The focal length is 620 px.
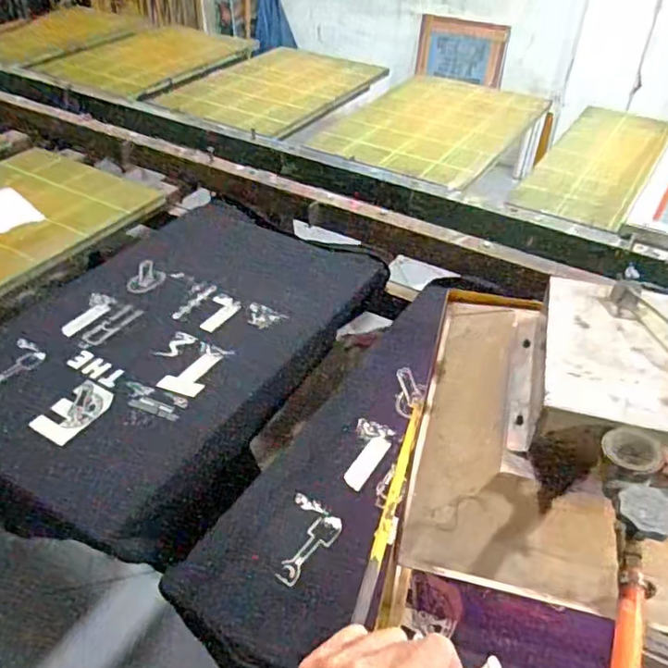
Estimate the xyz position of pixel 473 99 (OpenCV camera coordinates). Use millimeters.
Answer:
(365, -615, 1615)

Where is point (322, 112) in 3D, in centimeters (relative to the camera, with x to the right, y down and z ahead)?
(-2.9, -55.3, 153.6)

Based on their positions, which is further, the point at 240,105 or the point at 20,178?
the point at 240,105

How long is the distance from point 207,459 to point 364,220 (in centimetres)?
53.7

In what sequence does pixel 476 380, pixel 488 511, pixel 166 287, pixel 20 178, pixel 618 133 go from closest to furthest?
pixel 488 511, pixel 476 380, pixel 166 287, pixel 20 178, pixel 618 133

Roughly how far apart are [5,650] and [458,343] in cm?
142.3

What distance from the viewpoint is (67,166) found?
1375 millimetres

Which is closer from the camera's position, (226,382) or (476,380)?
(476,380)

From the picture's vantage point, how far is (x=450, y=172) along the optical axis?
1.301 metres

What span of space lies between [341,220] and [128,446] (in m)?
0.580

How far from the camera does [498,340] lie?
75.2cm

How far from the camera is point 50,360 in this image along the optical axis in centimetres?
85.0

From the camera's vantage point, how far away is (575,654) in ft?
1.874

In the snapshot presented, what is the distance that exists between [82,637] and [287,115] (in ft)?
4.428

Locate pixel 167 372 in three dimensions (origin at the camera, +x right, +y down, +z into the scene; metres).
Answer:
(-0.227, 0.052, 0.839)

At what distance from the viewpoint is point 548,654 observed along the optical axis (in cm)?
58.0

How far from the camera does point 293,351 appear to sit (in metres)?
0.896

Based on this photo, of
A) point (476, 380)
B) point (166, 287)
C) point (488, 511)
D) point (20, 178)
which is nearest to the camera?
point (488, 511)

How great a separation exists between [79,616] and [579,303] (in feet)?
4.738

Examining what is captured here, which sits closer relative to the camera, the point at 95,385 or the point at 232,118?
the point at 95,385

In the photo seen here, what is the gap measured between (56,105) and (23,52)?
48.2cm

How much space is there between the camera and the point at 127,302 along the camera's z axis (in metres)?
0.963

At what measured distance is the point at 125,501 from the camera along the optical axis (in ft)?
2.320
